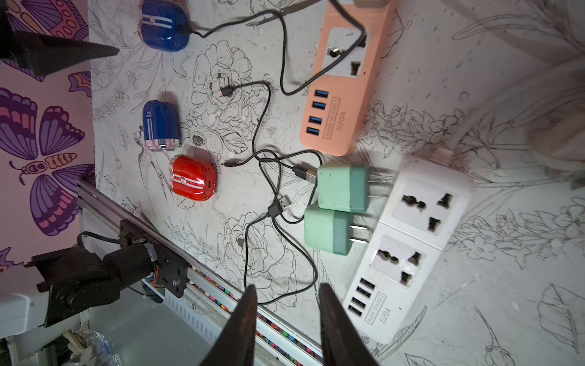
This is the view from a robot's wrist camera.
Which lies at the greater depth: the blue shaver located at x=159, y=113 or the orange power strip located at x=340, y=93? The blue shaver
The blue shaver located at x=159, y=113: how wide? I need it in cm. 4.8 cm
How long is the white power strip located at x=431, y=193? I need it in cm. 15.8 cm
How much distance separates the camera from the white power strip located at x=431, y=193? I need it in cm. 15.6 cm
